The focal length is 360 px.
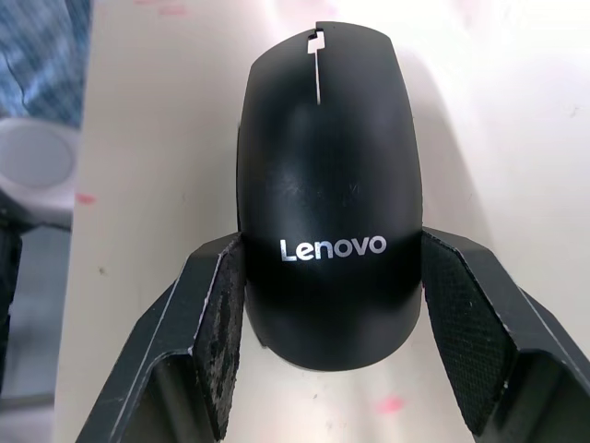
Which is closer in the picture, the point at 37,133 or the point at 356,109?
the point at 356,109

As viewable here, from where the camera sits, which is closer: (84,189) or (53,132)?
(84,189)

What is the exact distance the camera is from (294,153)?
96mm

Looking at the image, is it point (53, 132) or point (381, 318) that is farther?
point (53, 132)

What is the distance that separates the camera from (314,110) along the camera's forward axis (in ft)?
0.324

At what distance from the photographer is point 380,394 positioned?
132 mm

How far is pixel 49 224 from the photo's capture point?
36.4 cm

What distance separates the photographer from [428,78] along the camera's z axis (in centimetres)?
17.5

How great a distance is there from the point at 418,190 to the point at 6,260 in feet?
1.404

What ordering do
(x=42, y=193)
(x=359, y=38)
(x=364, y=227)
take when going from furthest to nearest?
(x=42, y=193)
(x=359, y=38)
(x=364, y=227)

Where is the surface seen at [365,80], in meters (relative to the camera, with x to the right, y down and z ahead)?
(0.020, -0.040, 0.105)

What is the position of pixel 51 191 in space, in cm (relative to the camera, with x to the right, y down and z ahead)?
(-23.6, -2.5, 34.2)

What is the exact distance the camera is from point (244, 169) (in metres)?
0.105

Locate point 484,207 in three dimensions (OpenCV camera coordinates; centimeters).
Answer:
(8.0, -0.4, 15.3)

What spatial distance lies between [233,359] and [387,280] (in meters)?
0.041

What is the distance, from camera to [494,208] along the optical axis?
0.502ft

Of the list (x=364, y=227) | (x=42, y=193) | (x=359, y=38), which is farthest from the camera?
(x=42, y=193)

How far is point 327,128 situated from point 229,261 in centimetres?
4.3

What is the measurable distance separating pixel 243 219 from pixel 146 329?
0.047m

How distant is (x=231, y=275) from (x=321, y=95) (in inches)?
2.16

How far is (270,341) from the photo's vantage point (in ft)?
0.328

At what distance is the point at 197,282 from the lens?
6.7cm

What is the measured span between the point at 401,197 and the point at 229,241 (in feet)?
0.151
